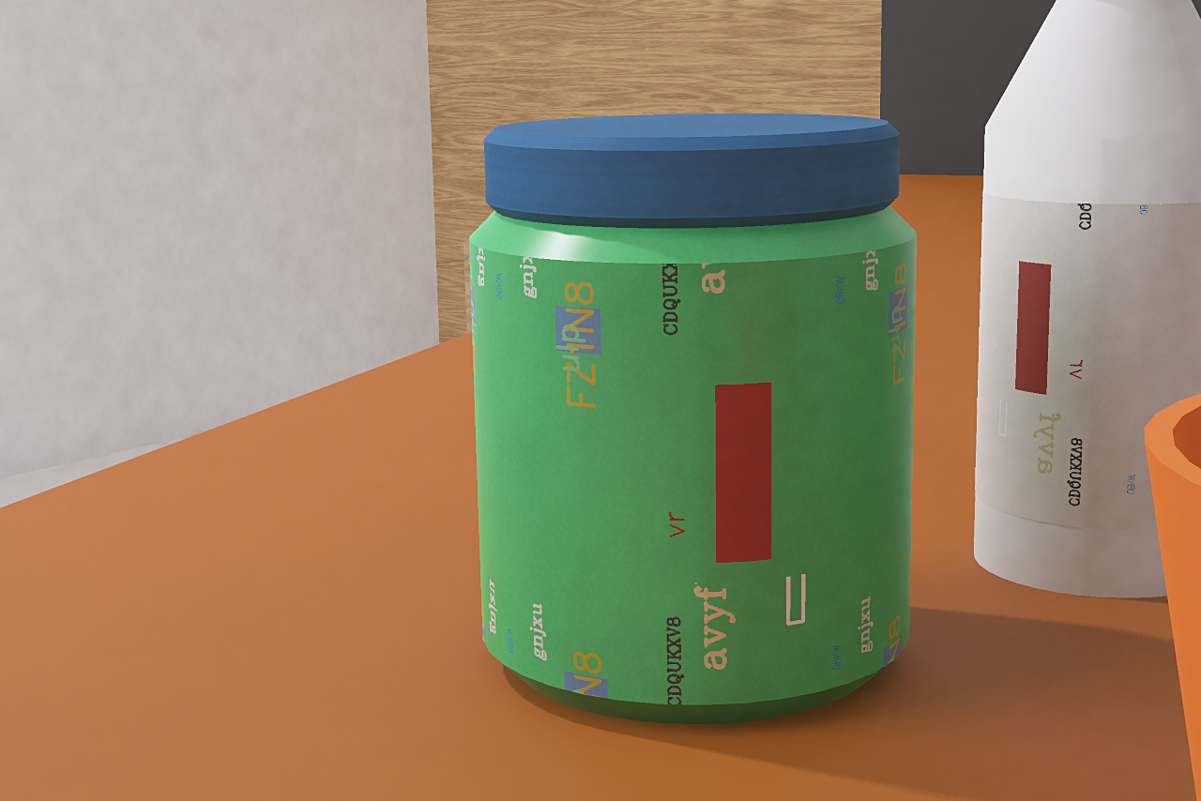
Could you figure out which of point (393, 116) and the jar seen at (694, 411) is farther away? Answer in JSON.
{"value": "point (393, 116)"}
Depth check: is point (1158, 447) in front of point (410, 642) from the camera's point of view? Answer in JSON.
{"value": true}
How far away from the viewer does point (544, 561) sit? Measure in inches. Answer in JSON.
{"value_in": 12.1}
